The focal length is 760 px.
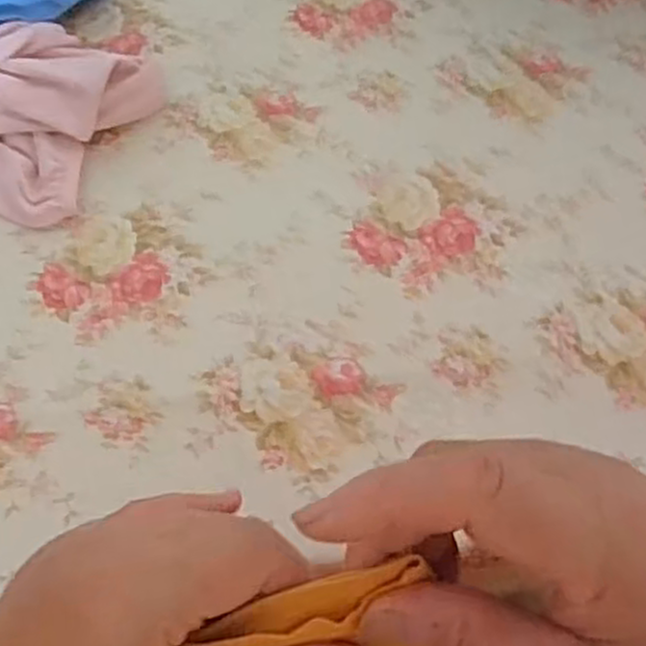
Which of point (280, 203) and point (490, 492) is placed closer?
point (490, 492)

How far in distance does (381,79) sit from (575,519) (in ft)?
1.31

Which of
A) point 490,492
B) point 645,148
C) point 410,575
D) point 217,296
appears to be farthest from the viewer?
point 645,148

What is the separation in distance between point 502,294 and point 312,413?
0.421ft

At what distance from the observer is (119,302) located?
440 mm

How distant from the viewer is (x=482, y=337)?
16.57 inches

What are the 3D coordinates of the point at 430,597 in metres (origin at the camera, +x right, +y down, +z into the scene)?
(0.030, 0.078, 0.218)

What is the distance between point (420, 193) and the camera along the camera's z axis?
1.548 ft

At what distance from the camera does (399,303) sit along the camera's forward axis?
433 mm

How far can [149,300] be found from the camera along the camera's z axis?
1.445 feet

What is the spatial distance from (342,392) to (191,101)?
24.2 centimetres

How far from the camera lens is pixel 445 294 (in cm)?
43.4

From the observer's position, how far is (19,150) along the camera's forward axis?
48.4cm

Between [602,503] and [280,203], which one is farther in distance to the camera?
[280,203]

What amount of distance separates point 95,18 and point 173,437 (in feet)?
1.14

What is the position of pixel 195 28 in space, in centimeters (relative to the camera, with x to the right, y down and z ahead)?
(-9.4, -21.8, 56.0)

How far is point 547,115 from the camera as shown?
1.660 feet

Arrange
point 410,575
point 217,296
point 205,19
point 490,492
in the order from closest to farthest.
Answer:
point 490,492
point 410,575
point 217,296
point 205,19

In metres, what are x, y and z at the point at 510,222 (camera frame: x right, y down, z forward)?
(0.112, -0.060, 0.460)

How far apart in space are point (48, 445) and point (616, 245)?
33.8cm

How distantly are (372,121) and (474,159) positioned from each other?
0.07 meters

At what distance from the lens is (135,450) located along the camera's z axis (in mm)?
397

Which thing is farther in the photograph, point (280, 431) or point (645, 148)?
point (645, 148)
